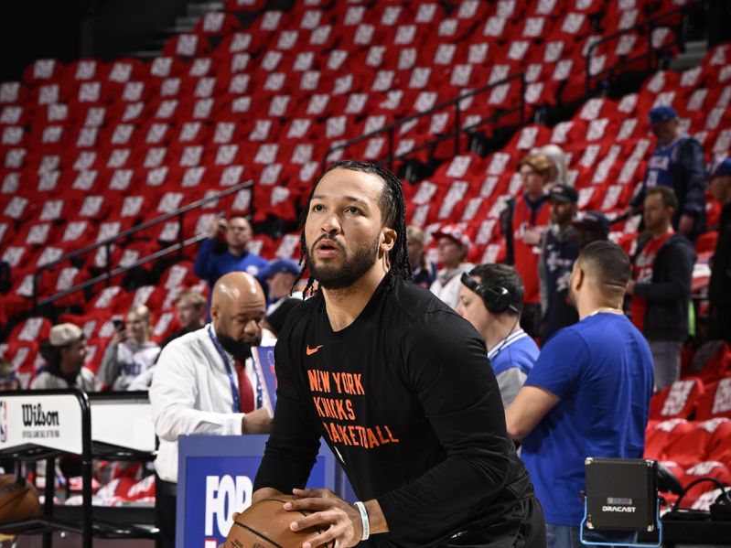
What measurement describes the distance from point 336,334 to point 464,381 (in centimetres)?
54

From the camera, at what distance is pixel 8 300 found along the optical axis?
28.7 meters

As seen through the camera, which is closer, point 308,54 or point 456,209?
point 456,209

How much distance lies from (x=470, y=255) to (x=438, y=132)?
7734 millimetres

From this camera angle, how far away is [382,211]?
5722 mm

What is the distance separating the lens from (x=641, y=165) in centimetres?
2241

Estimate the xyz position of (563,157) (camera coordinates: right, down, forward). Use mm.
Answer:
(1415, -832, 17327)

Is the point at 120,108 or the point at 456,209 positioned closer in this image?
the point at 456,209

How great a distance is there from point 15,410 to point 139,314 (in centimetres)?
910

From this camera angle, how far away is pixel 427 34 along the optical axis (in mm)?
33576

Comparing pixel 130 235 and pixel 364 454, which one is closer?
pixel 364 454

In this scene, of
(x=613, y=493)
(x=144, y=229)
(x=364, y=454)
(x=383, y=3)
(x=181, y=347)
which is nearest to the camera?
(x=364, y=454)

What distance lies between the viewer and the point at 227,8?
3915cm

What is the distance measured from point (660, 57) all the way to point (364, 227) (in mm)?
22958

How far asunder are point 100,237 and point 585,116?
7350 mm

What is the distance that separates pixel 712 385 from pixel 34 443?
6046mm

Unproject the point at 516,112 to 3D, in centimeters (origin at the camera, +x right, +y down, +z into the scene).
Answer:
(181, -194, 2899)

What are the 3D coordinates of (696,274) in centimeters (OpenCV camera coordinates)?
(242, 0, 1770)

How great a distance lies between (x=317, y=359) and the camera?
19.0 ft

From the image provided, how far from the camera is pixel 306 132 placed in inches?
1243

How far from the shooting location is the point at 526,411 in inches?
323

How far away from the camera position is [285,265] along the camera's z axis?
54.5ft

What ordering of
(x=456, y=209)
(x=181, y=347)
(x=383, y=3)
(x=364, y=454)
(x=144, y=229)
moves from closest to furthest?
(x=364, y=454) → (x=181, y=347) → (x=456, y=209) → (x=144, y=229) → (x=383, y=3)
